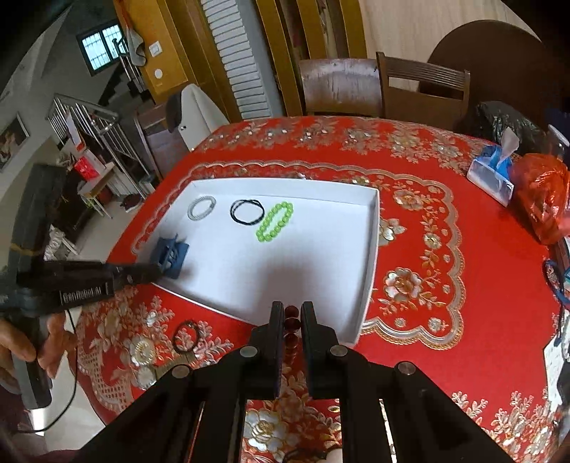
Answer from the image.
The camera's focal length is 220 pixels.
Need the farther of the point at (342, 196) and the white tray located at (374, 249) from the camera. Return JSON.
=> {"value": "point at (342, 196)"}
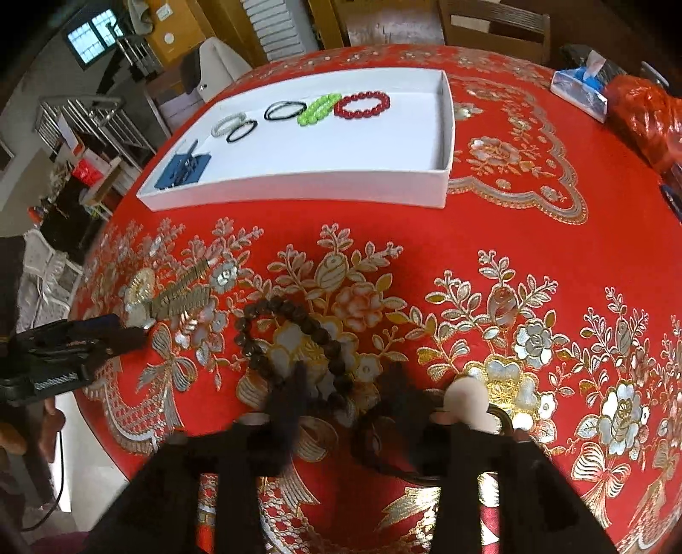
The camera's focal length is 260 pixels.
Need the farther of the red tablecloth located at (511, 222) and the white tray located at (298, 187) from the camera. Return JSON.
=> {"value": "white tray"}
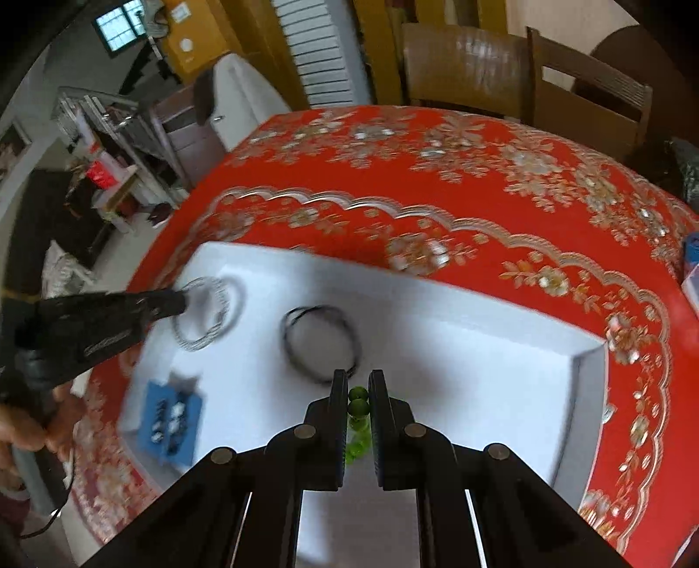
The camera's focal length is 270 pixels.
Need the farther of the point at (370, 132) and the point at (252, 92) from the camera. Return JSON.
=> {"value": "point at (252, 92)"}
